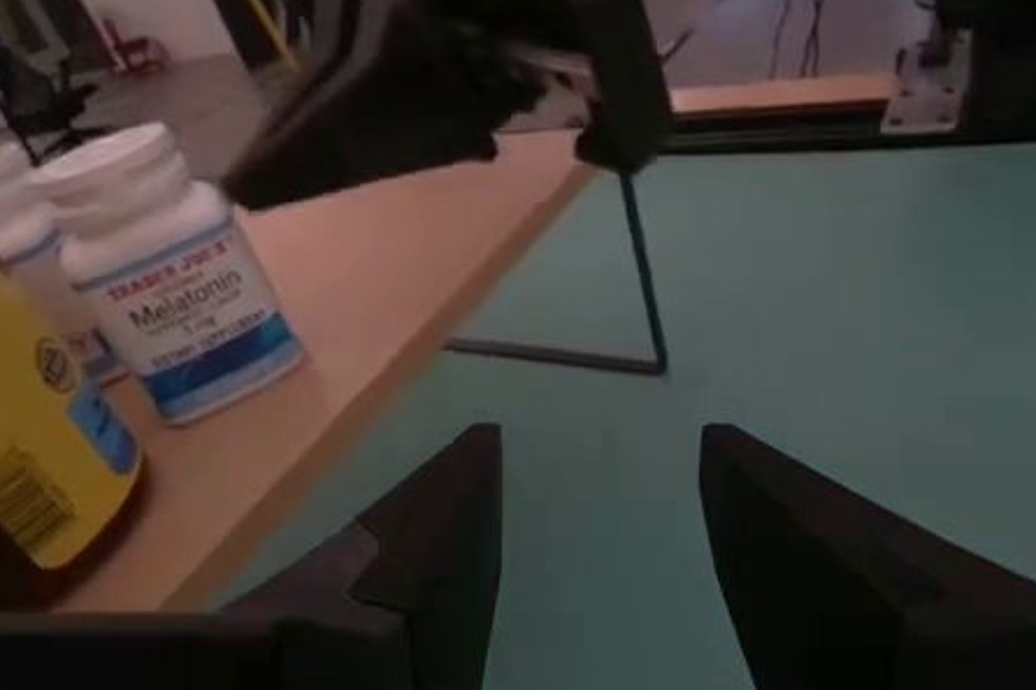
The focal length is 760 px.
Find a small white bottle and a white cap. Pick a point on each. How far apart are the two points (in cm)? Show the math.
Small white bottle: pixel (163, 268), depth ≈ 22.4 cm
White cap: pixel (121, 173), depth ≈ 21.6 cm
Gap across the image ≈ 2.8 cm
Depth gap = 22.4 - 21.6 = 0.8 cm
Distance = sqrt(gap across the image^2 + depth gap^2) = sqrt(2.8^2 + 0.8^2) = 2.9 cm
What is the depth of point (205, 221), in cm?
22.8
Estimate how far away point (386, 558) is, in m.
0.067
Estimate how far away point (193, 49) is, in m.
4.316
